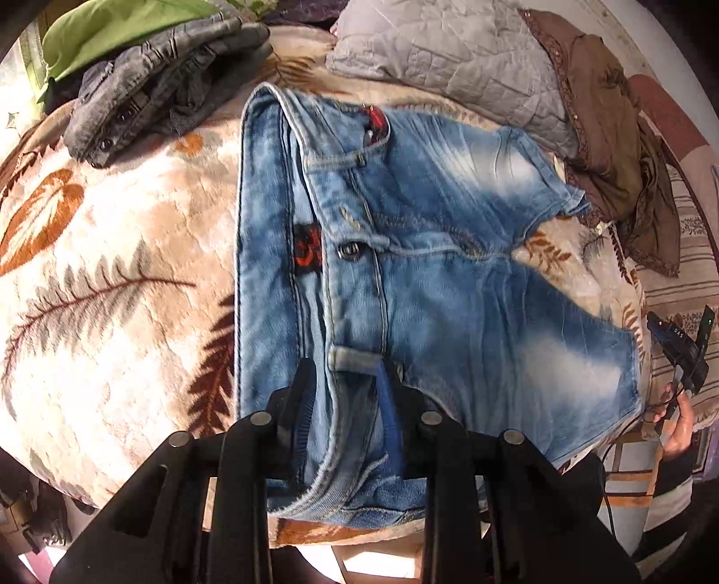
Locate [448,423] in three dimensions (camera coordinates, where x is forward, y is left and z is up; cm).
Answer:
(7.3, -3.1, -3.9)

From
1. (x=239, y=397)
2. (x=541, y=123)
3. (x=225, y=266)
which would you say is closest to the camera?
(x=239, y=397)

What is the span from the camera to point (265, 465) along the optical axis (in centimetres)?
6.4

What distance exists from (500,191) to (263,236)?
303mm

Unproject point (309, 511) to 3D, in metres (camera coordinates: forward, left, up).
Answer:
(0.125, 0.021, -0.128)

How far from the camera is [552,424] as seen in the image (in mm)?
199

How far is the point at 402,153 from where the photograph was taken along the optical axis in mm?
249

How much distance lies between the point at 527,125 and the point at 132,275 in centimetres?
61.2

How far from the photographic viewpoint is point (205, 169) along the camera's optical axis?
7.61 inches

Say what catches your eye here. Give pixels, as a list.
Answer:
- grey quilted pillow (449, 59)

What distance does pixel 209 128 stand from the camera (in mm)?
222

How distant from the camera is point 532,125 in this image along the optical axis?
356 millimetres

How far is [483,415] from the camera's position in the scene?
17.9 cm

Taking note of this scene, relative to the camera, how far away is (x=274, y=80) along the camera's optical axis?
27.3 centimetres

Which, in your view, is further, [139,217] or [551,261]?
[551,261]

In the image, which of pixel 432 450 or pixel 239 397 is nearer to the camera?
pixel 432 450

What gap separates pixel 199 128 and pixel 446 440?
1.040 ft
